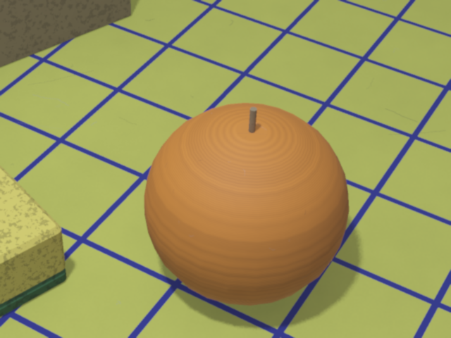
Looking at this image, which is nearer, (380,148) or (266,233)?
(266,233)

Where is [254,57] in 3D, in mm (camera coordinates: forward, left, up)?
(512, -15, 60)

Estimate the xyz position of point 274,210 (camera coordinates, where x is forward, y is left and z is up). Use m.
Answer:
(0.336, -0.017, -0.014)

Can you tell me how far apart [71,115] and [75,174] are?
44mm

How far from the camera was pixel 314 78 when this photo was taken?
1.640 feet

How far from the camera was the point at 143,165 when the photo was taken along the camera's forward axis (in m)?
0.443

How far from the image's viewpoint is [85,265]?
396 mm

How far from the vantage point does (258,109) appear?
36.3 centimetres

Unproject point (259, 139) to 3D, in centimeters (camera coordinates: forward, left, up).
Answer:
(34.6, -1.2, 1.1)

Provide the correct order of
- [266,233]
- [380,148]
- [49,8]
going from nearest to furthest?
[266,233] < [380,148] < [49,8]

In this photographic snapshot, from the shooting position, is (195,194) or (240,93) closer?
(195,194)

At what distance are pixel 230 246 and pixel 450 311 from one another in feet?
0.347

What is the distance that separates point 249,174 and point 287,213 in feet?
0.063

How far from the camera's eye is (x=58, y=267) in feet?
1.248

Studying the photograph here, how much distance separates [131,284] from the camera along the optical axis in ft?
1.277

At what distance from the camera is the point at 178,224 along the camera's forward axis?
1.128ft

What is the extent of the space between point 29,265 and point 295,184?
0.109 meters

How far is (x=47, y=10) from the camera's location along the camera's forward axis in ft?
1.624

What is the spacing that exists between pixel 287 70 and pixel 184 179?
0.579 feet

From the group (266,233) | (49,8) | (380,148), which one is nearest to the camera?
(266,233)

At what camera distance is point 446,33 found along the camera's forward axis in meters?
0.537

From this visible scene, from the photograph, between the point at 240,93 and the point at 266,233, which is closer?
the point at 266,233

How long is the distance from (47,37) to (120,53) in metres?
0.039
